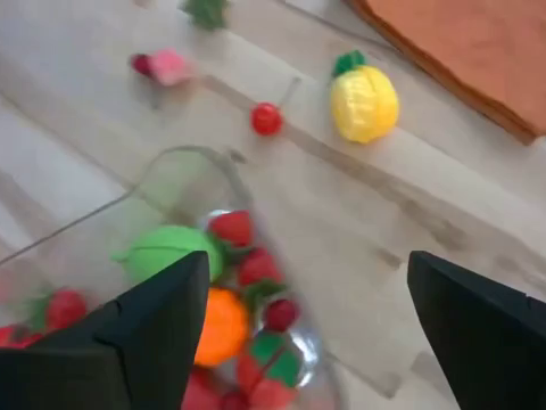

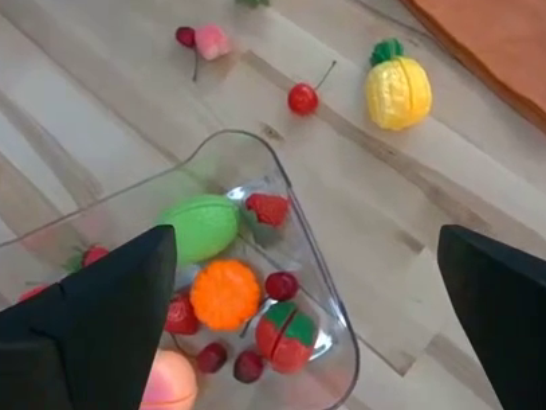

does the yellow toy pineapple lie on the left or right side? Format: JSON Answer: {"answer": "right"}
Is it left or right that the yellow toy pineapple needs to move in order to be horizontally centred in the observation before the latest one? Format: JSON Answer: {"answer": "left"}
